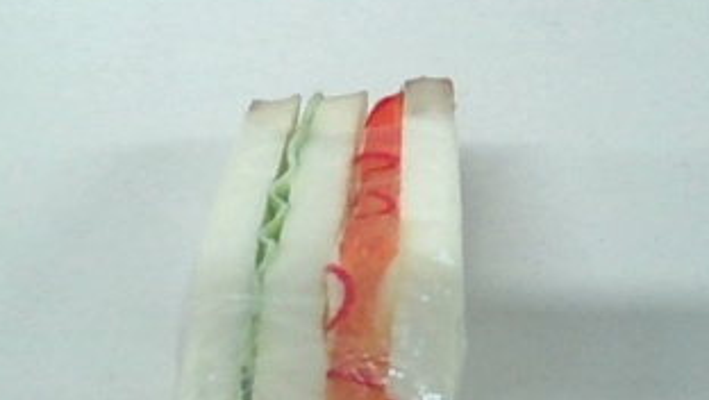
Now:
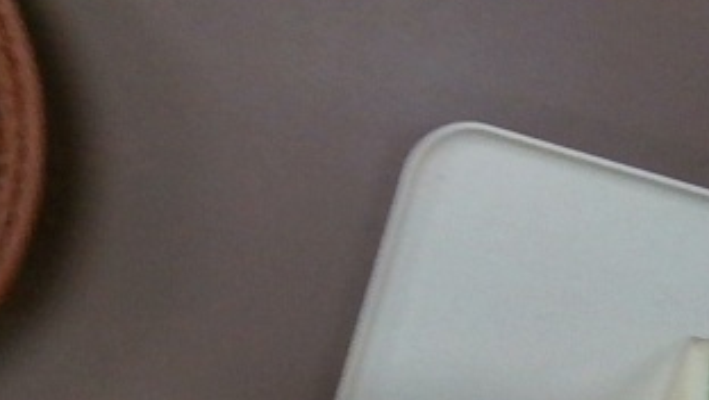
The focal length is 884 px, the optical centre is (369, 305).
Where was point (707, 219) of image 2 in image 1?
out of view
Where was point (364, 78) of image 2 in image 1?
out of view
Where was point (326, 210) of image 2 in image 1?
out of view
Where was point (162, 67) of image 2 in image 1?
out of view
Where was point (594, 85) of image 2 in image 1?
out of view
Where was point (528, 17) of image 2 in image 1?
out of view
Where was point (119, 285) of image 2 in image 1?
out of view
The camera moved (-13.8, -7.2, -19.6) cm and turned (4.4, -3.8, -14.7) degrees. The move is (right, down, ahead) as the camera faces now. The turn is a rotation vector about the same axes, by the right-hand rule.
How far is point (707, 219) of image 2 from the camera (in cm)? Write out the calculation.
Same point in image 1: out of view, so can't triangulate
Depth ≈ 44.8 cm
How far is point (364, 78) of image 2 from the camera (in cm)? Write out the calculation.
Same point in image 1: out of view, so can't triangulate
Depth ≈ 46.5 cm
